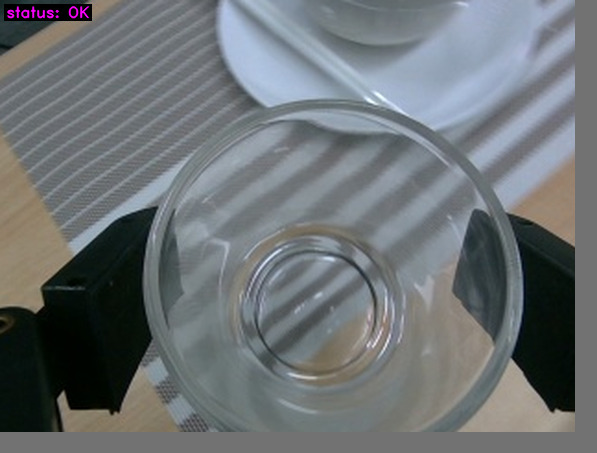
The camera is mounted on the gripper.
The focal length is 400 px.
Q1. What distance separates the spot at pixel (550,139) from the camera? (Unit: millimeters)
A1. About 233 millimetres.

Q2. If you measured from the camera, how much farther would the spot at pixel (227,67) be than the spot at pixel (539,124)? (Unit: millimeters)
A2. About 37 millimetres.

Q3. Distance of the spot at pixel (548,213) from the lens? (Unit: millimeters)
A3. About 219 millimetres.

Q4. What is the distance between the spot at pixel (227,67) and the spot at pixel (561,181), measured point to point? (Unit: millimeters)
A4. About 217 millimetres.

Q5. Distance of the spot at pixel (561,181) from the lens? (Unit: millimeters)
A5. About 224 millimetres.

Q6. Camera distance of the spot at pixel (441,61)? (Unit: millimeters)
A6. About 252 millimetres.

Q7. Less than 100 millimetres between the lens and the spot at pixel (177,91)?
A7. No.

